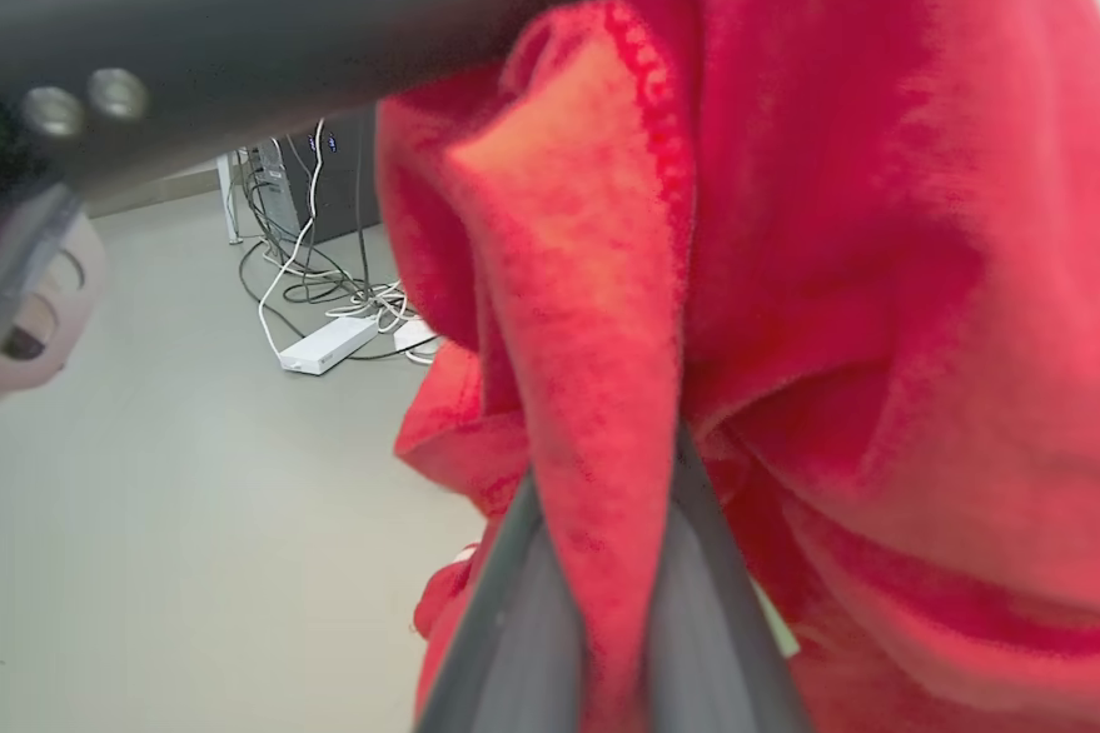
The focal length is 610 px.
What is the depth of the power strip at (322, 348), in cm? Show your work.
True span ≈ 21.5 cm
Opposite edges: (289, 369), (375, 317)
Apparent span = √((375 − 289)² + (369 − 317)²) = 100 px
Depth = focal length × true span ÷ apparent span = 610 × 21.5 ÷ 100 = 131.2 cm
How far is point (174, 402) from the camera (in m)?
1.115
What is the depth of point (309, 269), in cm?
164.6
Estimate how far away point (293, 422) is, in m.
1.048
